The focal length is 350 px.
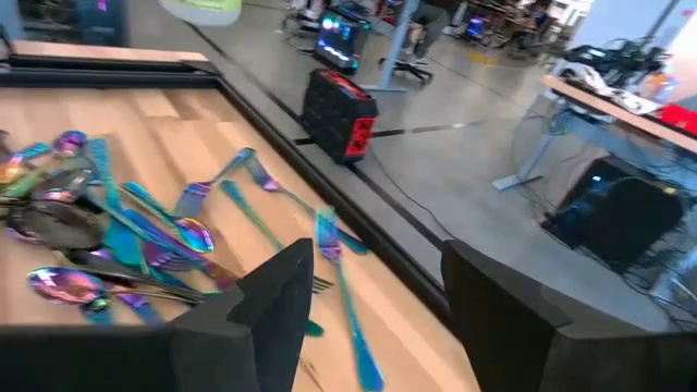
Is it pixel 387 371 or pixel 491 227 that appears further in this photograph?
pixel 491 227

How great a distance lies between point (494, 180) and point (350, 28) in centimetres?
192.9

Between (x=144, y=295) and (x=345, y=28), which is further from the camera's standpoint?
(x=345, y=28)

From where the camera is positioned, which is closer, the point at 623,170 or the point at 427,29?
the point at 623,170

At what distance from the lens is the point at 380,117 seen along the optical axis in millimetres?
2829

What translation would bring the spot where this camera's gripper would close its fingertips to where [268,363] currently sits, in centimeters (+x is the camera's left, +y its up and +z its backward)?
(2.5, -1.2, 4.5)

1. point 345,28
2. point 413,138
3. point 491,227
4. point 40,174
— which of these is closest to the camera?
point 40,174

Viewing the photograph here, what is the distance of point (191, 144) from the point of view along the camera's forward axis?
18.82 inches

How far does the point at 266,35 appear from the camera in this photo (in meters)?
3.764

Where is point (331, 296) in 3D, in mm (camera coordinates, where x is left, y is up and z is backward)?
(14, -98, -336)

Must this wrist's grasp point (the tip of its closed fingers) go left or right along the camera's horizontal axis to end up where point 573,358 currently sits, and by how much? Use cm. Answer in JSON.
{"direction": "right", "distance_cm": 2.5}

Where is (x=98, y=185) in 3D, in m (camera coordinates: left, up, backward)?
(0.252, 0.008, -0.356)

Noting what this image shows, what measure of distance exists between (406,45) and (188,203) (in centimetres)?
375.5

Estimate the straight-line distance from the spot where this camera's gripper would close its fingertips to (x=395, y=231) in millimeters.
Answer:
1581

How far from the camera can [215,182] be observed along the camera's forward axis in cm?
42.6

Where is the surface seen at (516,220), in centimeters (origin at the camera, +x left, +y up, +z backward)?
(-100.7, -16.2, -209.1)

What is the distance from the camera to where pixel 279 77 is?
113.00 inches

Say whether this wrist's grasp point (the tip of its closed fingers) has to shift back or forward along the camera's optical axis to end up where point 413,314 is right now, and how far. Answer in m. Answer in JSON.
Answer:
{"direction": "forward", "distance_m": 0.236}

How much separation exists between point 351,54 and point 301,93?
89.9cm

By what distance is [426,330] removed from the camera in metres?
0.333

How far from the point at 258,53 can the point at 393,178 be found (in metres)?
1.935

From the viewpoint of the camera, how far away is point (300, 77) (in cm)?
300.4

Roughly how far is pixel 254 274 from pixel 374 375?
0.246 meters

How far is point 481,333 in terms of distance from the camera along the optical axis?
82 mm

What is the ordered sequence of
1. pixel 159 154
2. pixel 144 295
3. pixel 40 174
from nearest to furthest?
1. pixel 144 295
2. pixel 40 174
3. pixel 159 154

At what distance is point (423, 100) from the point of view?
3.470 metres

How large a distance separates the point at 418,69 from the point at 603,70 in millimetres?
2095
